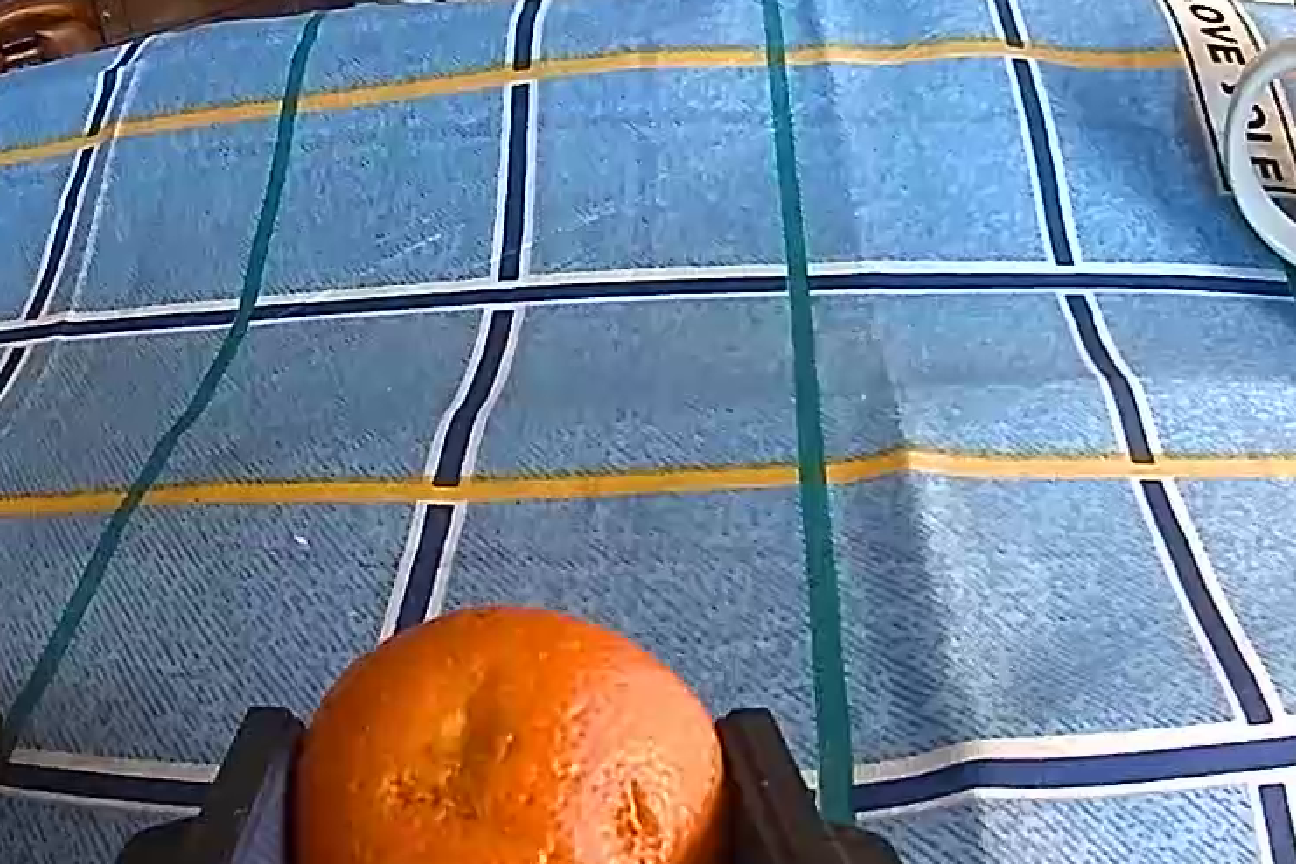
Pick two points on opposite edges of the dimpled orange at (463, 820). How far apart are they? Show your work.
True size ~ 4.2 cm
Edge pixels: (294, 820), (724, 820)
Apparent size = 724 - 294 = 430 px
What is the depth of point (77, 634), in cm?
21.7
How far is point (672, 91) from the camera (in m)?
0.305
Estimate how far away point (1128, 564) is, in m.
0.183
